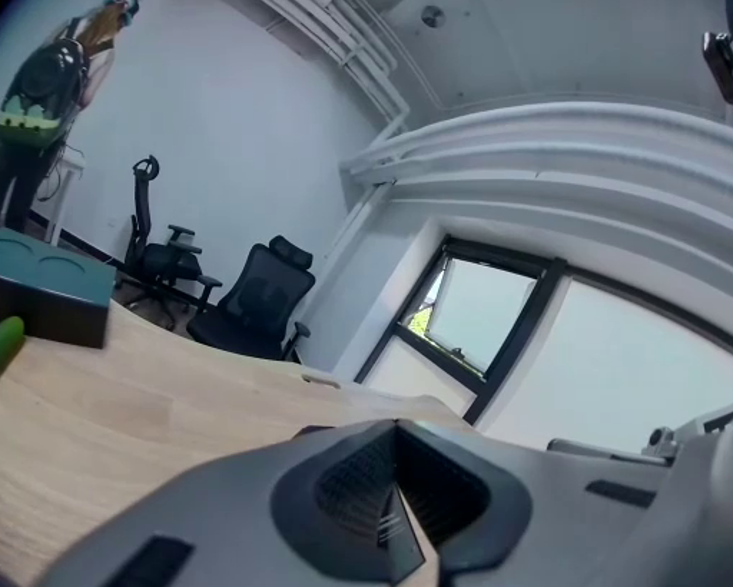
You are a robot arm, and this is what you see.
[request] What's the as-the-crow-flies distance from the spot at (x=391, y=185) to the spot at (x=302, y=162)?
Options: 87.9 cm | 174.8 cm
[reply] 87.9 cm
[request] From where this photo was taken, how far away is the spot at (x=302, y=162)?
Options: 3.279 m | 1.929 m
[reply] 1.929 m
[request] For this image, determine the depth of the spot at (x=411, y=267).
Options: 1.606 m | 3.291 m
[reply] 1.606 m
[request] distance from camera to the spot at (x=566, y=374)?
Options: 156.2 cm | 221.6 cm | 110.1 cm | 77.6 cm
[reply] 77.6 cm
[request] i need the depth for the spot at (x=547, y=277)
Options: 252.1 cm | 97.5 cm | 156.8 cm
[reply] 97.5 cm
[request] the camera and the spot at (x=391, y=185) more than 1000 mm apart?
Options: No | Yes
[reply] Yes
